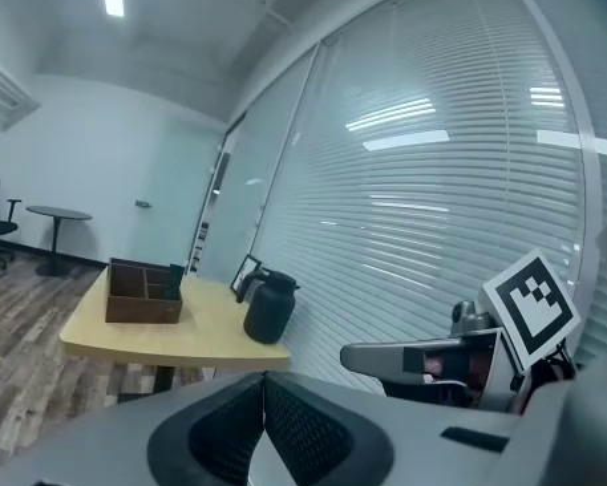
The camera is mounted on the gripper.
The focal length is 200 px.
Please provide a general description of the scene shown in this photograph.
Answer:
The photograph shows an indoor room, apparently an office, seen through a wide-angle lens with robotic equipment in the foreground. Several items rest on a light wooden table beside a glass partition with horizontal blinds. Farther back, there is a small round table near a white wall, and the floor has a wood-plank pattern.
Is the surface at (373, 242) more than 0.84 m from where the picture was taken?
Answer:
Nope
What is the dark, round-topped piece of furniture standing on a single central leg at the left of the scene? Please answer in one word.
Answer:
Table
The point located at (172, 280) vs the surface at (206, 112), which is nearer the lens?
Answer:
point located at (172, 280)
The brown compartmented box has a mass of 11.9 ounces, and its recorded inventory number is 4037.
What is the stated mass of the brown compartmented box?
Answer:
11.9 ounces
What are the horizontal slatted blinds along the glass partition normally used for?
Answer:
Controlling light and providing privacy
